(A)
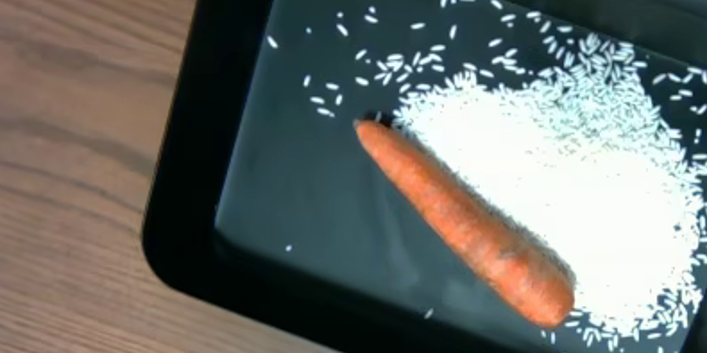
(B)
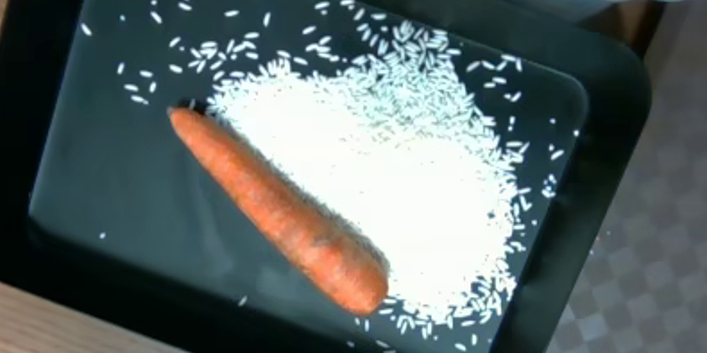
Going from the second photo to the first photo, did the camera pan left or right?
left
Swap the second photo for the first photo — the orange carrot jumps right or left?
right
